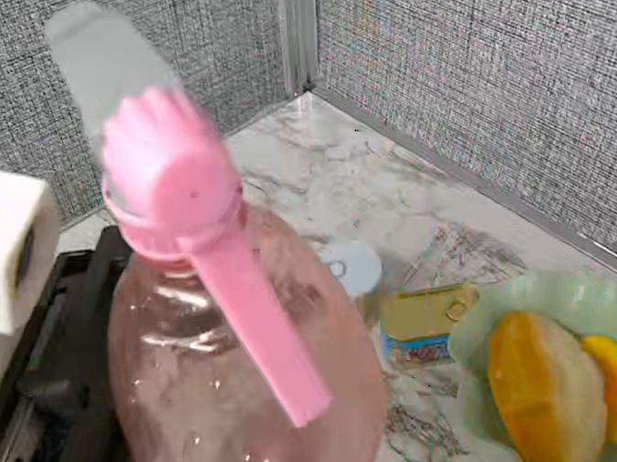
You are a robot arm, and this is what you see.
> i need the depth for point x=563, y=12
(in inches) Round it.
Looking through the camera, point x=563, y=12 is about 24in away.
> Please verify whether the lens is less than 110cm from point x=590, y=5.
Yes
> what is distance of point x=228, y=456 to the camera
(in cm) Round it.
Along the camera's viewing axis, point x=228, y=456 is 18cm out.
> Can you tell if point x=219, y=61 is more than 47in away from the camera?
No
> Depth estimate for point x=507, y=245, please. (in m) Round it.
In camera coordinates, point x=507, y=245 has a depth of 0.71m.
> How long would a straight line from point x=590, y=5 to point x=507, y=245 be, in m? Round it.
Point x=590, y=5 and point x=507, y=245 are 0.26m apart.
